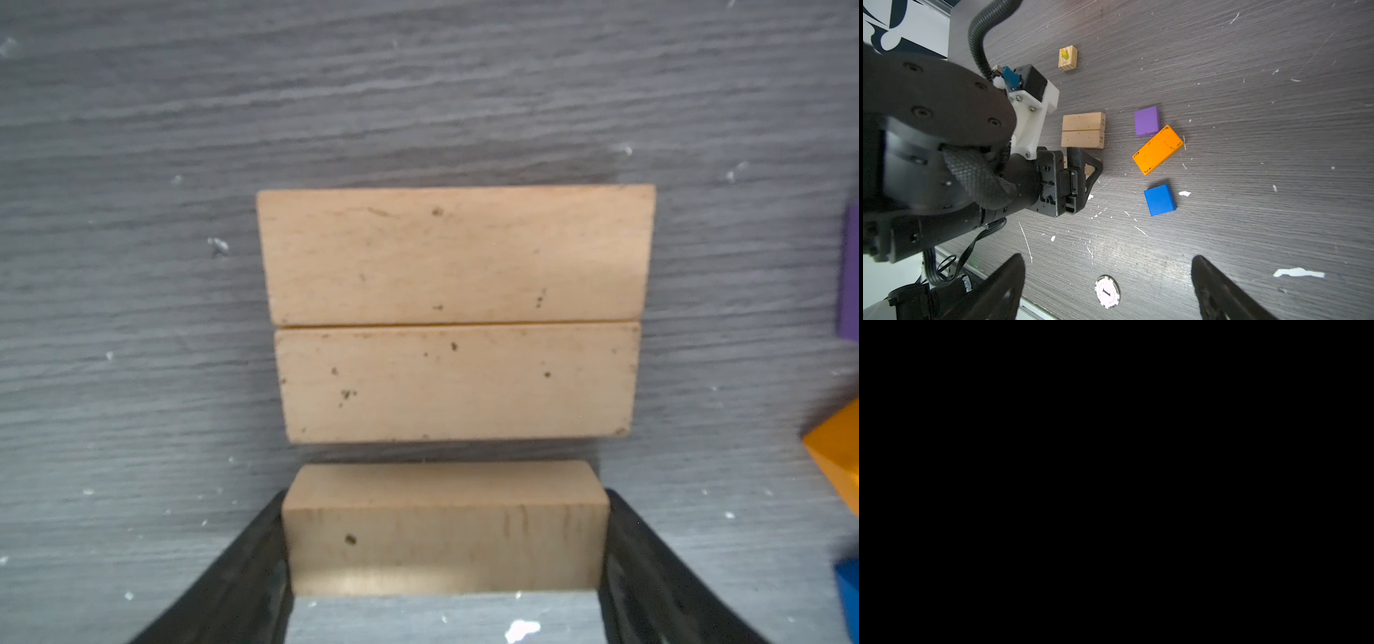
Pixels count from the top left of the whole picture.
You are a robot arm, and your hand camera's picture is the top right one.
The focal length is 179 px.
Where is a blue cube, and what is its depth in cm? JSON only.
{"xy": [1159, 199], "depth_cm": 21.2}
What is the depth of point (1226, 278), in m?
0.07
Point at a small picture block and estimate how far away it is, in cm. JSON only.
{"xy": [1068, 58], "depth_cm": 30.1}
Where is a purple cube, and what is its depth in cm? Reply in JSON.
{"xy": [1147, 120], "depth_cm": 22.6}
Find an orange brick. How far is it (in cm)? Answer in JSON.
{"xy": [1158, 150], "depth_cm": 21.7}
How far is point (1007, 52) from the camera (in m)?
0.42
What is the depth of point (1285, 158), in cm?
17.1
